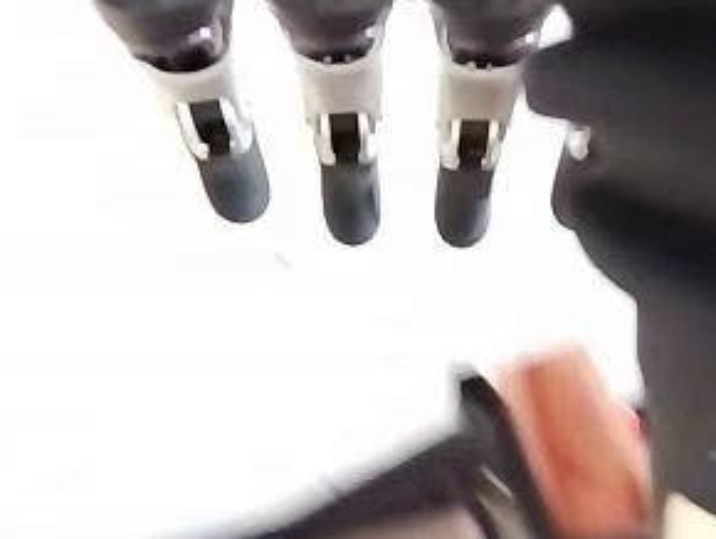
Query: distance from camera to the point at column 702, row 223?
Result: 67 millimetres.
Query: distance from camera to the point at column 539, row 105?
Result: 77 millimetres.
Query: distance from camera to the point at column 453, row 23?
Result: 137 millimetres.
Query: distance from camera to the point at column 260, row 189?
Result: 196 millimetres.
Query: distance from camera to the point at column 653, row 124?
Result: 67 millimetres.
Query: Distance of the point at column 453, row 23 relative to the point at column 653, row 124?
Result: 77 millimetres.
